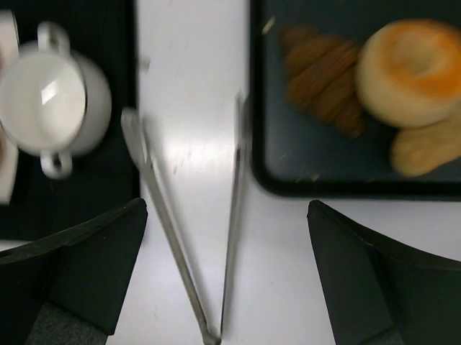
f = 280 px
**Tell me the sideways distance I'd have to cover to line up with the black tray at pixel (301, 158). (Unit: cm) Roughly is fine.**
right: 7 centimetres

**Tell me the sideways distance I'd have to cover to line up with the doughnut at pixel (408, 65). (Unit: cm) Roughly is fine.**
right: 14 centimetres

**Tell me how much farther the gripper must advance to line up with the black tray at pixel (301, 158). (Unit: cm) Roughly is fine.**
12 centimetres

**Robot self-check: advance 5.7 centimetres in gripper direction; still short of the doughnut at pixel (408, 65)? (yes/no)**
yes

